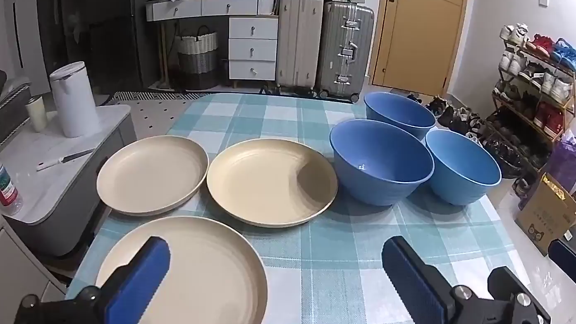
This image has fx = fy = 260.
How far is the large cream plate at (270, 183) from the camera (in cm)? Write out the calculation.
Real span ≈ 19.5 cm
Edge pixels: (207, 177), (337, 188)
Span in the image = sqrt((337 - 207)^2 + (188 - 177)^2) = 130 px
Depth = focal length * real span / span in the image = 260 * 19.5 / 130 = 39.0 cm
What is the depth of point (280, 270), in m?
0.283
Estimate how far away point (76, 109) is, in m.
0.603
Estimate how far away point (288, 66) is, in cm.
172.5
